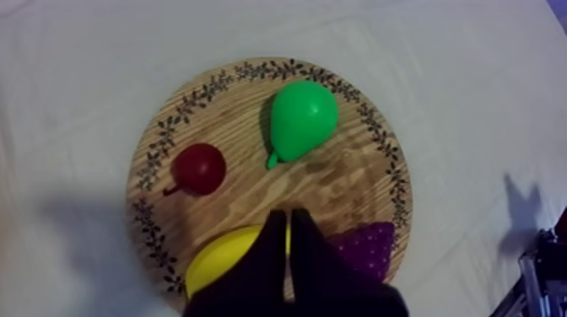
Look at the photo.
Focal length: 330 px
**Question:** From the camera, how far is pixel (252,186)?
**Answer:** around 351 millimetres

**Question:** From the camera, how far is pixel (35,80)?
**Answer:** around 303 millimetres

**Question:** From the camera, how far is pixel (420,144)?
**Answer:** around 423 millimetres

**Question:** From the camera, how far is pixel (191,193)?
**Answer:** around 324 millimetres

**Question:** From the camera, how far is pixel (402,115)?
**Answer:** around 425 millimetres

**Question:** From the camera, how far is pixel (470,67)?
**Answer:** around 489 millimetres

